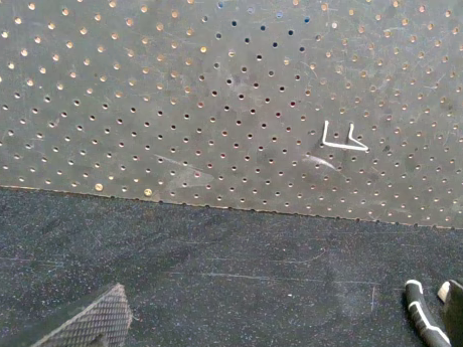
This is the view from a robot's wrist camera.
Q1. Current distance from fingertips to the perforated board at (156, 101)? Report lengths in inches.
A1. 10.8 in

